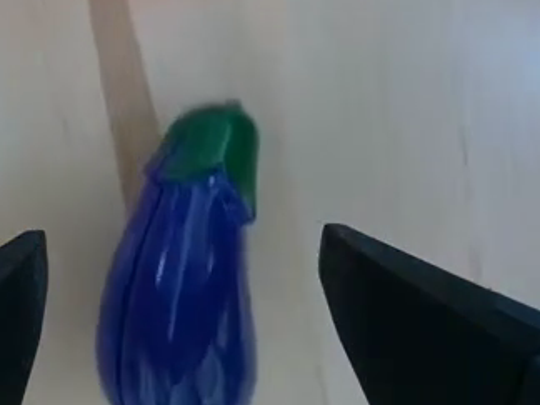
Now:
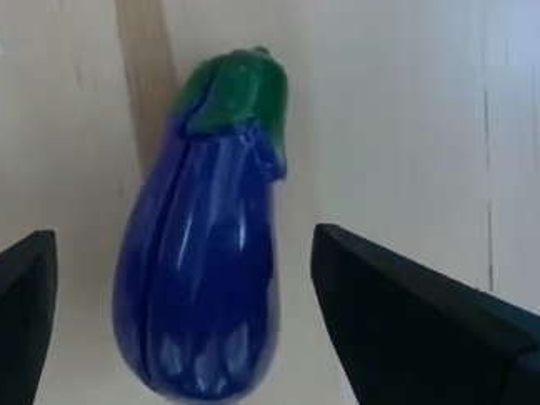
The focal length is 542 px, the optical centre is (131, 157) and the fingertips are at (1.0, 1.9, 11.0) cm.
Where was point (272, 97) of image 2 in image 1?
[242, 147]
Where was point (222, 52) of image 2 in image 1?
[196, 104]
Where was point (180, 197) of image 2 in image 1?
[150, 238]
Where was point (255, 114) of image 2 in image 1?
[221, 159]
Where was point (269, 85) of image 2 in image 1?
[235, 133]
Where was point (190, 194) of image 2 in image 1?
[163, 235]
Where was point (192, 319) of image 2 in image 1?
[167, 357]
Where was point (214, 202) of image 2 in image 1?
[186, 243]
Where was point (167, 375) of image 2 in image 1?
out of view
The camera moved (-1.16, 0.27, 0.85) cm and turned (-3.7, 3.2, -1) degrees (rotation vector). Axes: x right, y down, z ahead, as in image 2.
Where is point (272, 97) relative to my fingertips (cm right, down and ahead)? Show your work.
Same point in image 1: (242, 147)
Lens distortion: small
With the camera's turn undone = (242, 147) rotated by (3.7, -3.2, 1) degrees = (212, 114)
Disparity in x = 212 - 272 = -60 px
Pixels from centre = 212 - 131 = 81 px
Depth = (focal length * move right - pixels from centre * move ahead) / disparity = (542 * (-1.16) - 81 * 0.85) / (-60) = (-628.72 - 68.85) / (-60) = -697.57 / (-60) = 11.6 cm
Right of the camera = (x - centre x) * depth / focal length = (272 - 131) * 11.6 / 542 = 3.0 cm
Down from the camera = (y - centre y) * depth / focal length = (97 - 157) * 11.6 / 542 = -1.3 cm
From the fingertips = (right, down, depth) - fingertips = (3.0, -1.3, 11.6) - (1.0, 1.9, 11.0) = (2.0, -3.2, 0.6) cm
Would closing now pinch that exact spot? no
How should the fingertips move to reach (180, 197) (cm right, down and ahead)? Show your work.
Same point in image 1: (150, 238)
Lens distortion: small
With the camera's turn undone = (150, 238) rotated by (3.7, -3.2, 1) degrees = (119, 203)
Disparity in x = 119 - 180 = -61 px
Pixels from centre = 119 - 131 = -12 px
Depth = (focal length * move right - pixels from centre * move ahead) / disparity = (542 * (-1.16) - (-12) * 0.85) / (-61) = (-628.72 - (-10.2)) / (-61) = -618.52 / (-61) = 10.1 cm
Right of the camera = (x - centre x) * depth / focal length = (180 - 131) * 10.1 / 542 = 0.9 cm
Down from the camera = (y - centre y) * depth / focal length = (197 - 157) * 10.1 / 542 = 0.7 cm
From the fingertips = (right, down, depth) - fingertips = (0.9, 0.7, 10.1) - (1.0, 1.9, 11.0) = (-0.1, -1.2, -0.9) cm
Would closing now pinch that exact spot? maybe
